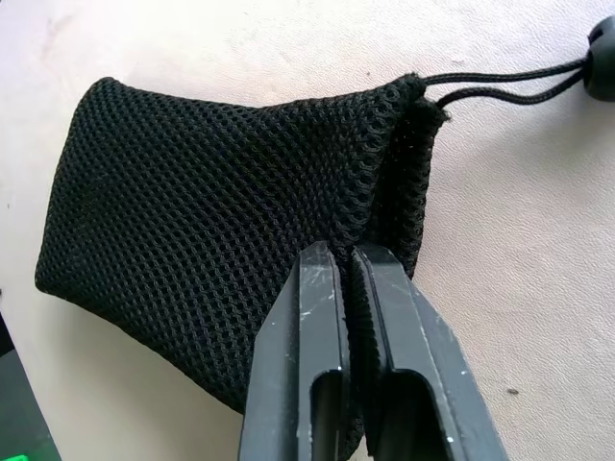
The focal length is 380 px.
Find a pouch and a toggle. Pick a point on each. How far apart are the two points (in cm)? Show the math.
Pouch: pixel (220, 221), depth ≈ 11.1 cm
Toggle: pixel (602, 58), depth ≈ 9.0 cm
Gap across the image ≈ 10.4 cm
Depth gap = 11.1 - 9.0 = 2.1 cm
Distance = √(gap across the image² + depth gap²) = √(10.4² + 2.1²) = 10.6 cm
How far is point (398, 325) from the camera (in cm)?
6.2
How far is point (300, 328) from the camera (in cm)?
6.2
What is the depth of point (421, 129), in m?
0.089
